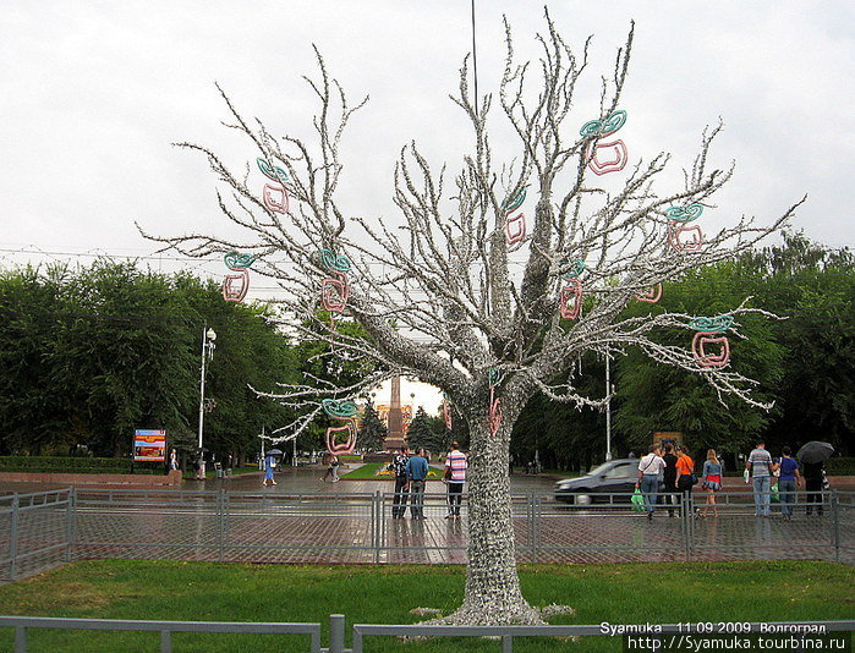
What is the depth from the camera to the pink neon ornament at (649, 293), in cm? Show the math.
Edge pixels: (635, 298), (663, 287)
True size across the view ≈ 33.1 cm
Size in the image = √((663 - 635)² + (298 - 287)²) = 30 px
Focal length ≈ 870 px
Depth = focal length · true size / size in the image = 870 · 33.1 / 30 = 959.9 cm
